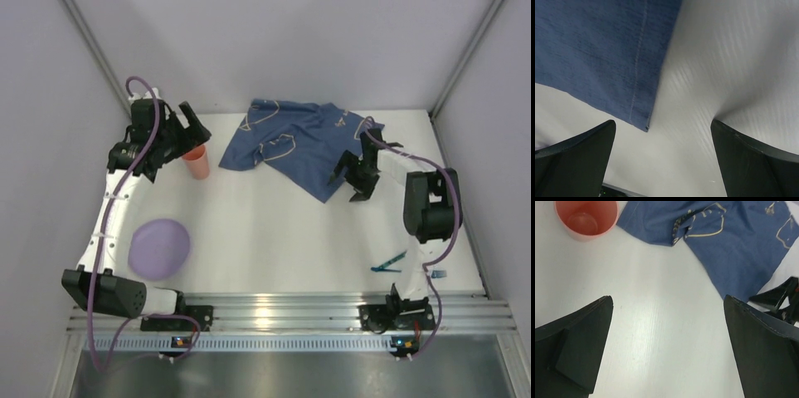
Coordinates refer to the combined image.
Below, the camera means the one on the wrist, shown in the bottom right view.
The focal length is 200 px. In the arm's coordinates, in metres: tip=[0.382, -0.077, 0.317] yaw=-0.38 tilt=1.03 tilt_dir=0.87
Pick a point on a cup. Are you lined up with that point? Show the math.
Cup: at (587, 207)
Going straight down, the gripper lands at: (602, 295)
Gap right in the picture ≈ -0.038 m
Gap up in the picture ≈ 0.163 m
Picture right, in the arm's axes = (cos(yaw), sin(yaw)) = (cos(-0.38), sin(-0.38)) = (0.929, -0.371)
Picture up, in the arm's axes = (-sin(yaw), cos(yaw)) = (0.371, 0.929)
Move = gap right × picture right + gap up × picture up = -0.038 × (0.929, -0.371) + 0.163 × (0.371, 0.929) = (0.025, 0.166) m
Goal = tip + move = (0.382, -0.077) + (0.025, 0.166) = (0.407, 0.089) m
Distance to move = √(0.025² + 0.166²) = 0.168 m
Lined up (within 0.02 m)? 0.168 ≥ 0.02, so no
